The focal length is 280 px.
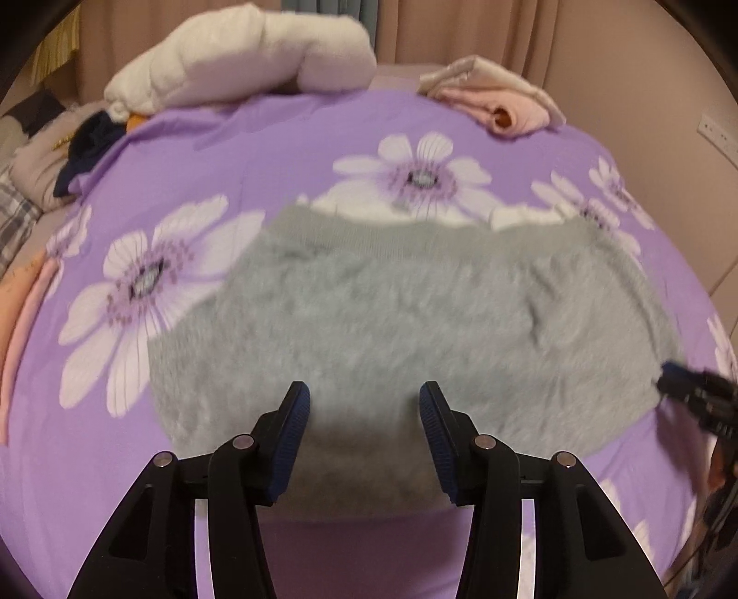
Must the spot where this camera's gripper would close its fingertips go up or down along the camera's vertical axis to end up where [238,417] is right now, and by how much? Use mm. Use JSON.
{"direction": "down", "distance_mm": 24}

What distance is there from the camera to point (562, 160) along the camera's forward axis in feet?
1.41

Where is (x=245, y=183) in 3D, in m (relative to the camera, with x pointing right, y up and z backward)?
(-0.155, 0.168, -0.309)

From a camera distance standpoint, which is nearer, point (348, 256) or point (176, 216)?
point (348, 256)

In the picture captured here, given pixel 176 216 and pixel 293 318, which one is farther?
pixel 176 216

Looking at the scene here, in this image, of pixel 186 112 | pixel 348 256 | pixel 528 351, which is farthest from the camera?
pixel 186 112

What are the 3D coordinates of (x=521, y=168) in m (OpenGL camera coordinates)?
(0.264, 0.252, -0.387)

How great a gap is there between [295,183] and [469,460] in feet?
1.10

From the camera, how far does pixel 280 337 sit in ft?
0.55

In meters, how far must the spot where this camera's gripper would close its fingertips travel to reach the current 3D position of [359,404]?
0.02

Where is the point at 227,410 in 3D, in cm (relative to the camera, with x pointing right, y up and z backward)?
(-8.2, -5.6, -14.6)

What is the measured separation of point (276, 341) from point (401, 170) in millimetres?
295

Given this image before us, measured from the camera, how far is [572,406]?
0.14 m

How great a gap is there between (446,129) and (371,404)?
471 millimetres

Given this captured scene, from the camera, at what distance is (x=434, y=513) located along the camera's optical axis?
0.379 feet

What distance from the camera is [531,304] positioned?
18.6 cm

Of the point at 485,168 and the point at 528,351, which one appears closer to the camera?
the point at 528,351

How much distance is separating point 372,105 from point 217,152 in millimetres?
272

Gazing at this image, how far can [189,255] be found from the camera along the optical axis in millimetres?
230

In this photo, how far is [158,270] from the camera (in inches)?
8.53

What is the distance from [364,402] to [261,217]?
0.715 ft

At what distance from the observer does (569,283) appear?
212 mm

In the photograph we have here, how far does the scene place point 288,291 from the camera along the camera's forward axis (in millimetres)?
185

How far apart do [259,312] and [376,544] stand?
6.10 inches

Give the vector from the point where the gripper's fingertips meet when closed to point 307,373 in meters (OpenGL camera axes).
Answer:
(-0.033, 0.002, -0.024)

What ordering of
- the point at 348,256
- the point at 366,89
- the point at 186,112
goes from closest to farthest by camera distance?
the point at 348,256 → the point at 186,112 → the point at 366,89

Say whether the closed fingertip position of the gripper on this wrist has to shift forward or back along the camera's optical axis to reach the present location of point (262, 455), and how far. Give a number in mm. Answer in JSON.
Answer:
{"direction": "back", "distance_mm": 60}
